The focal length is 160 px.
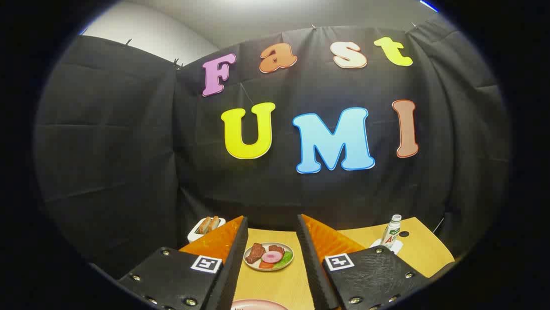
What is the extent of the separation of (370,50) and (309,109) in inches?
15.05

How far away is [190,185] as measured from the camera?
2.288 feet

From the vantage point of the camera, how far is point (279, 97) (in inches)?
21.48

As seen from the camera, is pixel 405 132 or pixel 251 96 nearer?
pixel 405 132

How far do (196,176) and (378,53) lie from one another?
0.96 metres

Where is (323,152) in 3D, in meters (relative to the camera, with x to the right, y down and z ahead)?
(0.155, -0.010, 0.510)

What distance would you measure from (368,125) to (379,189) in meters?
0.24

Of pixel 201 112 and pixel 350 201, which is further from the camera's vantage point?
pixel 201 112

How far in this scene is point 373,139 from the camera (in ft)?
1.50

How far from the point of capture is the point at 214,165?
2.123ft

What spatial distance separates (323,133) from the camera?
0.51 meters

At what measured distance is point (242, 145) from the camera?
0.60 meters

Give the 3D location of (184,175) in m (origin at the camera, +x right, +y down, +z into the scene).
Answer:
(-0.439, 0.114, 0.705)

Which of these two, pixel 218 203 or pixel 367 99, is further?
pixel 218 203

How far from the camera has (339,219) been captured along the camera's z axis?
50.0 cm

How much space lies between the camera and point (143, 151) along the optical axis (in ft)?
1.81

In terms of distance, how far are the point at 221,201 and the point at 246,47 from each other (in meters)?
0.78

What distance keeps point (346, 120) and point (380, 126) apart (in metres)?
0.12

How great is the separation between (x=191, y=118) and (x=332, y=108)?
1.988 feet

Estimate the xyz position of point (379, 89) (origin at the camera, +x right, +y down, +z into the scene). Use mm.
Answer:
(356, -254, 430)

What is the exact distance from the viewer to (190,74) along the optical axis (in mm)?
668
